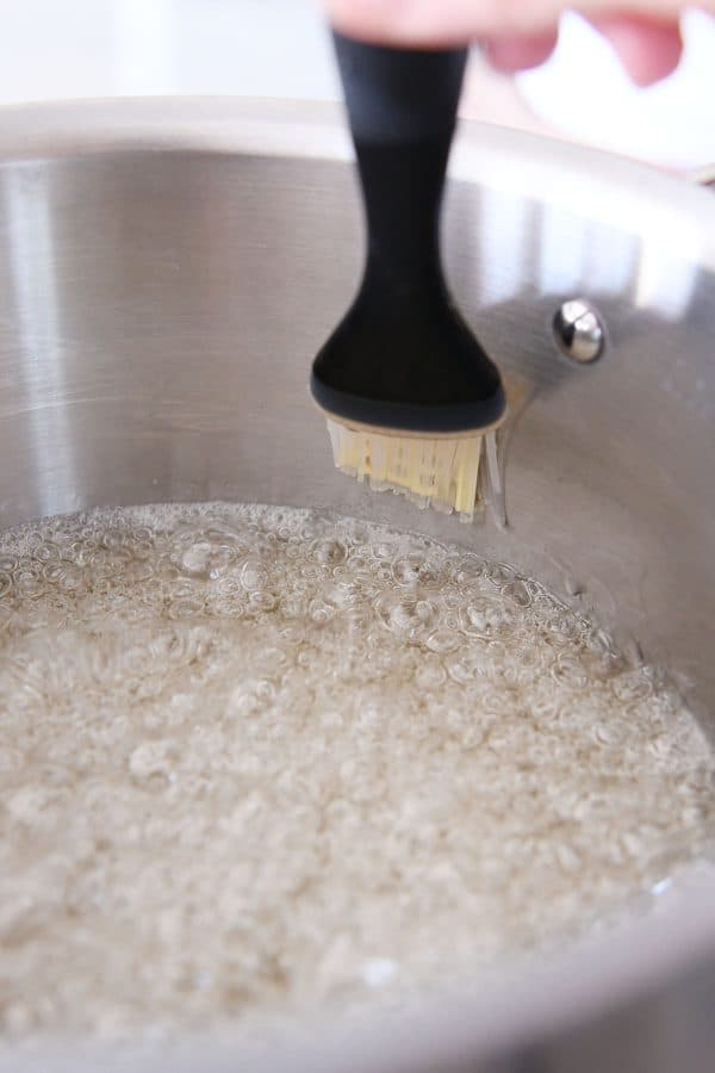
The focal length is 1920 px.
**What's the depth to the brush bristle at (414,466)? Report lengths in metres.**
0.417 m.

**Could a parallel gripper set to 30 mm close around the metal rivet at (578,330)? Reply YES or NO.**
YES.

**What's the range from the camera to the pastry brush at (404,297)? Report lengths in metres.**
0.366 m.

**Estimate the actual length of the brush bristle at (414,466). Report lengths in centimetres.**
3.3 cm.

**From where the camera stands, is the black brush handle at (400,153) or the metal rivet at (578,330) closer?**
The black brush handle.

